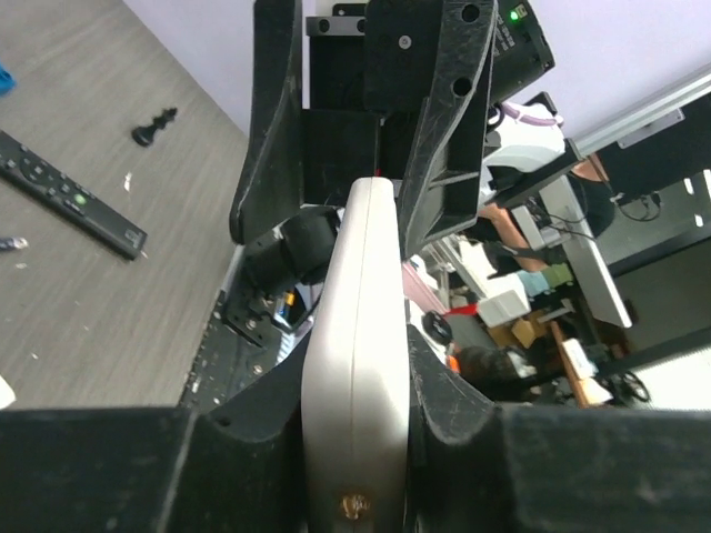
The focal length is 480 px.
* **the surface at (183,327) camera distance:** 50.8 cm
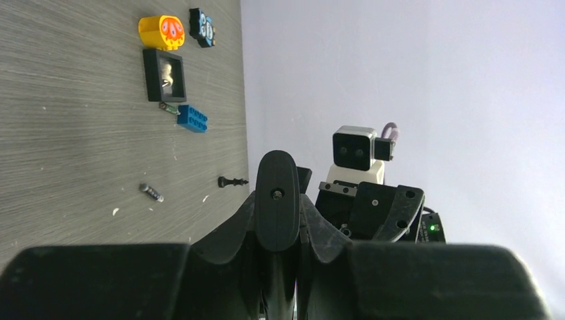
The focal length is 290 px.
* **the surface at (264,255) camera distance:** 8.7 cm
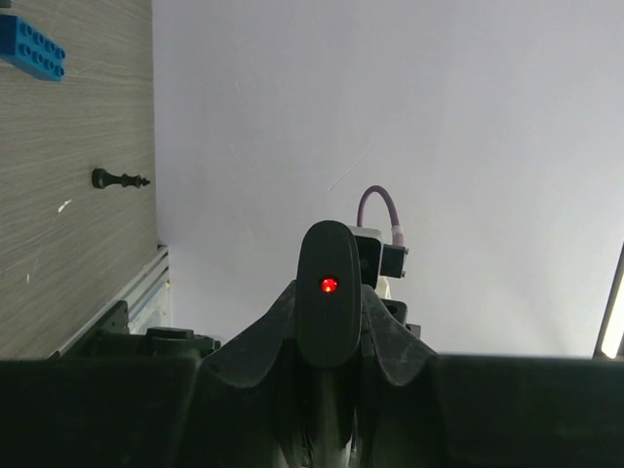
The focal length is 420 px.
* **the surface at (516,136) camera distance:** 76.0 cm
